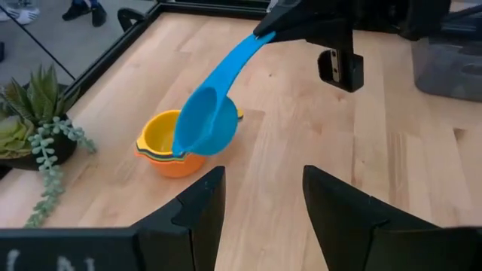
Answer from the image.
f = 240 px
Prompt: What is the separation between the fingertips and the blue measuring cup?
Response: 12 cm

